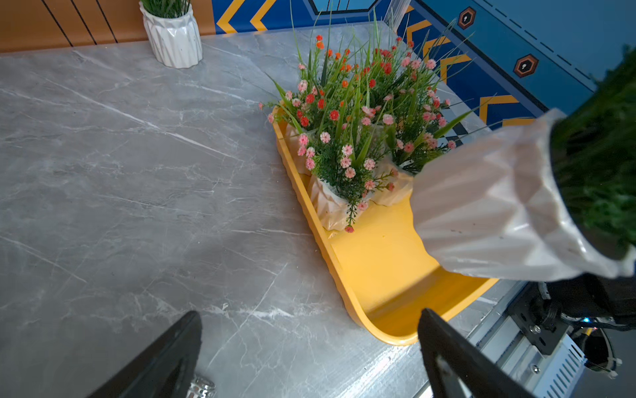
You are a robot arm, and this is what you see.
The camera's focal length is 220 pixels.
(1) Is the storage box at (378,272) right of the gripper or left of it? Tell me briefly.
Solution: Confirmed: right.
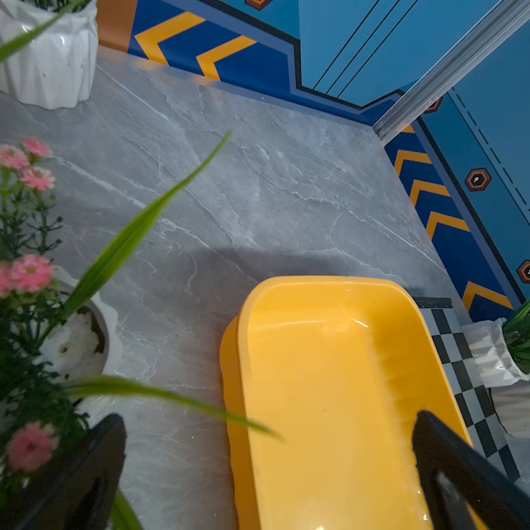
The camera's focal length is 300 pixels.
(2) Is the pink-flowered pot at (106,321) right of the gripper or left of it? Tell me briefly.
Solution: Confirmed: left.
